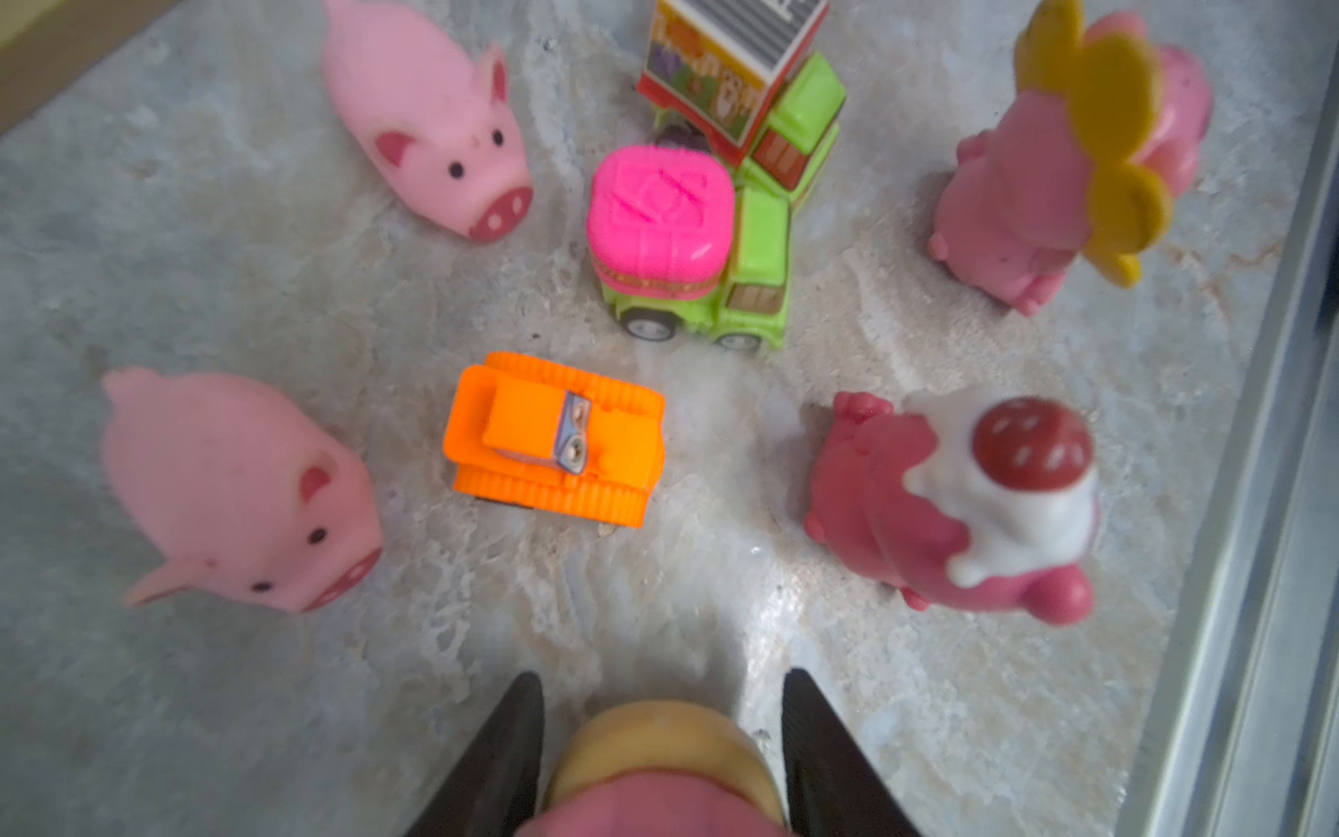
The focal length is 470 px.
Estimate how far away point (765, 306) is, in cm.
10.4
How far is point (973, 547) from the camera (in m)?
0.07
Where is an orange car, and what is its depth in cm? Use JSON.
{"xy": [555, 443], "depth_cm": 8.1}
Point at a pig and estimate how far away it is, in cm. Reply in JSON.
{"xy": [244, 492], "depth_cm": 7.9}
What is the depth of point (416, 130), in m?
0.09
